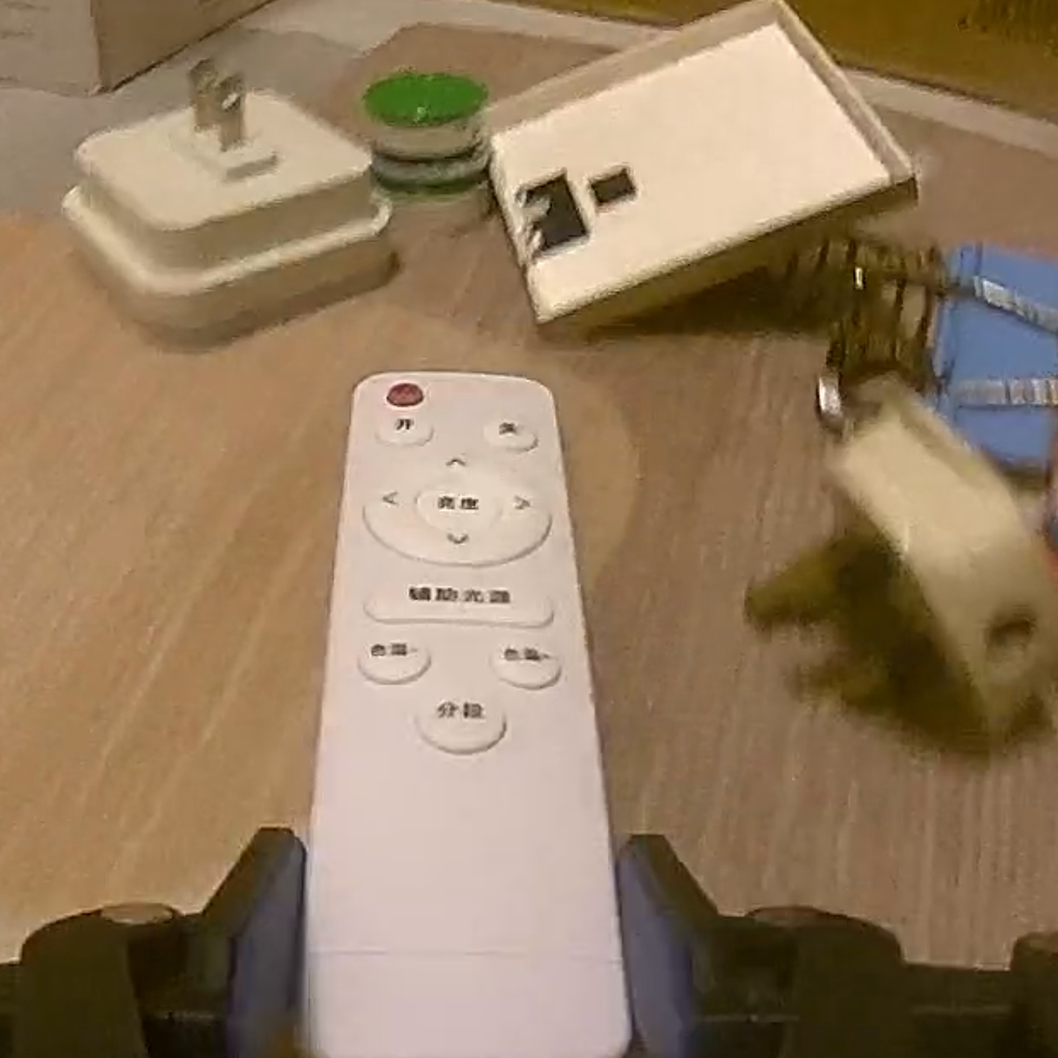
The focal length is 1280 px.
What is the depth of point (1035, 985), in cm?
8.6
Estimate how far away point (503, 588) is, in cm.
17.3
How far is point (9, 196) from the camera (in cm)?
31.4
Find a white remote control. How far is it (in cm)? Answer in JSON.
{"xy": [459, 649], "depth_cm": 16.4}
